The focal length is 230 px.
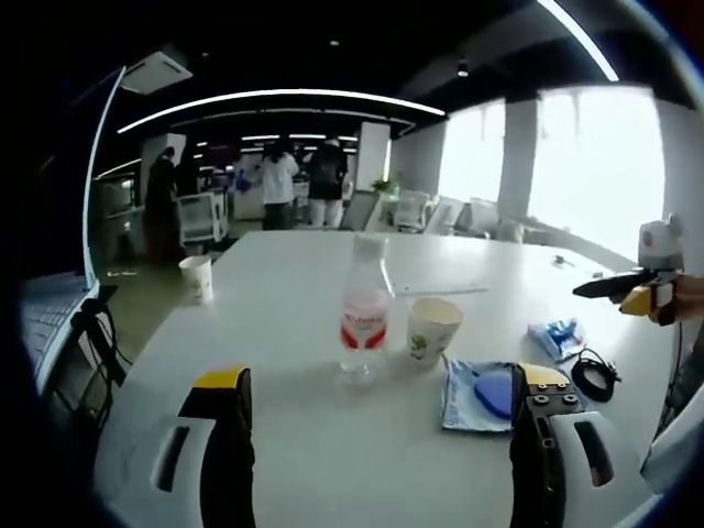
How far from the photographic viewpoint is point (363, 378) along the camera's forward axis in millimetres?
271

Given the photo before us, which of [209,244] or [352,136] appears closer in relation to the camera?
[209,244]

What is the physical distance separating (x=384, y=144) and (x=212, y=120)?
414.7 cm

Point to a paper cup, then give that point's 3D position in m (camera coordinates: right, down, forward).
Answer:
[432, 328], at (0.068, 0.066, 0.261)

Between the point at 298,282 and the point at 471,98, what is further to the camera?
the point at 471,98

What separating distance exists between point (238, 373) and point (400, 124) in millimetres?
6246

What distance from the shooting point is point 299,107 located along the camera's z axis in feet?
12.818

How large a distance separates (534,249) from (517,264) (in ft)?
1.928

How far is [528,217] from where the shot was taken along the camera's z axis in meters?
2.389

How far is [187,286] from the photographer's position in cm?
34.4

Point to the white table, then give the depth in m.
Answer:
(297,275), 0.542 m

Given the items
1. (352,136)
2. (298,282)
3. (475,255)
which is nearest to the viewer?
(298,282)

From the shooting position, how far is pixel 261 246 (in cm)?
73.4

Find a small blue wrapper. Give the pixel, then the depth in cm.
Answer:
(556, 336), 32.3 cm

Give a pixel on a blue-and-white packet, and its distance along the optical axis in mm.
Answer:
(475, 394), 241 mm

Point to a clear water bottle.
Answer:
(365, 314)

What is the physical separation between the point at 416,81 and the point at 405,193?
200.0 centimetres

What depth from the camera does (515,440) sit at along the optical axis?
0.061 meters

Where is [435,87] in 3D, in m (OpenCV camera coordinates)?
(1.012, -3.076, 2.910)

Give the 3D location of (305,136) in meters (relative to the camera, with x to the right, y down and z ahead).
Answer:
(-1.622, -3.153, 4.649)

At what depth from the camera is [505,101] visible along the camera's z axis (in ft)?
7.656

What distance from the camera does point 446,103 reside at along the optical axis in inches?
137.62

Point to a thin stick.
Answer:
(440,292)
